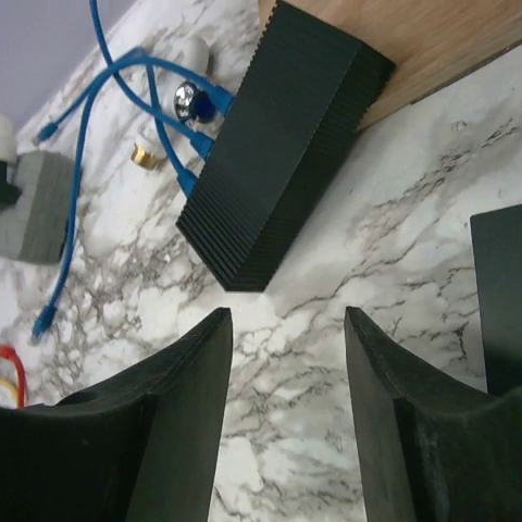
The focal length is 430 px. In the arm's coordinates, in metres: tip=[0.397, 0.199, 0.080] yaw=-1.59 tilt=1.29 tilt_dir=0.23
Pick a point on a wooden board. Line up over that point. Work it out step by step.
Wooden board: at (438, 40)
Spot straight below the gripper: (383, 339)
Offset right in the picture ~ 0.050 m
Offset up in the picture ~ 0.126 m
Picture right, in the arm's axes = (cos(yaw), sin(yaw)) = (cos(-1.59), sin(-1.59)) = (-0.019, -1.000)
Picture up, in the arm's axes = (-sin(yaw), cos(yaw)) = (1.000, -0.019)
Move = offset right * picture right + offset up * picture up = 0.050 * (-0.019, -1.000) + 0.126 * (1.000, -0.019) = (0.125, -0.052) m
Goal = tip + move = (0.397, 0.199) + (0.125, -0.052) = (0.522, 0.147) m
Distance to move = sqrt(0.125**2 + (-0.052)**2) = 0.135 m
Lined up to begin with (within 0.02 m)? 0.135 >= 0.02, so no
